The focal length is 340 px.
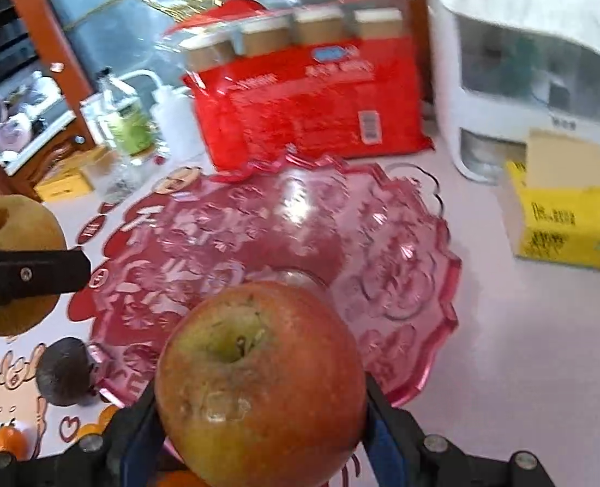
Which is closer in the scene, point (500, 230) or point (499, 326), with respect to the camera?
point (499, 326)

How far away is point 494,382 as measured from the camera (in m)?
0.200

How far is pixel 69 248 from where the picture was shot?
426mm

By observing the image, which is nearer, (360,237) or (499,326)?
(499,326)

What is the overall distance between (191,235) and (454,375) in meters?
0.263

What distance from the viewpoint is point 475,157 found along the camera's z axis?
1.092 ft

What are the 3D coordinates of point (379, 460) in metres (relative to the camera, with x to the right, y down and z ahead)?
(0.024, 0.060, 0.077)

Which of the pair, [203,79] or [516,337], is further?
[203,79]

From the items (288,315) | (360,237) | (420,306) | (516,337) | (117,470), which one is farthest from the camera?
(360,237)

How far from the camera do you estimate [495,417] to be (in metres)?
0.182

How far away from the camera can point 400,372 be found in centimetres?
16.0

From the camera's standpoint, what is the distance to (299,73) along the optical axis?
343 millimetres

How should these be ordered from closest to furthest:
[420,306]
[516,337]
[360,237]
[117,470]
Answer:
[117,470]
[420,306]
[516,337]
[360,237]

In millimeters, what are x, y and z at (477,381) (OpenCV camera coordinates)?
(133, 95, 205)

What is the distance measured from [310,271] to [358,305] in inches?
2.49

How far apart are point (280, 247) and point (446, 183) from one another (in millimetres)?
210

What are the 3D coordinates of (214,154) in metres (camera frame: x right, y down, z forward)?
(-0.113, -0.123, 0.430)

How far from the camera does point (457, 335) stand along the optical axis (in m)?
0.234

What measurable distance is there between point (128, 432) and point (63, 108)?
71.94 inches

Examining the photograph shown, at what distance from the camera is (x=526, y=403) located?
18.2 cm

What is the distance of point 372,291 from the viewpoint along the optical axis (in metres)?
0.253

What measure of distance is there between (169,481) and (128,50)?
0.688m

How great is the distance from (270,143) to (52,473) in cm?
39.7
